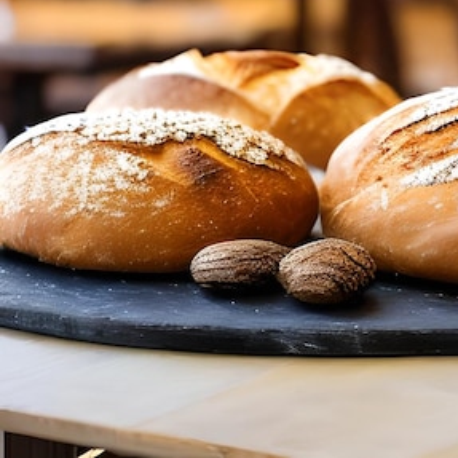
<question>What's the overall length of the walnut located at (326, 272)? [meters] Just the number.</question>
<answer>0.039</answer>
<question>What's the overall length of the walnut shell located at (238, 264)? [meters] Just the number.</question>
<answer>0.041</answer>
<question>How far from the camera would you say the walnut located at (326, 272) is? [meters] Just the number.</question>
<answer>1.020</answer>
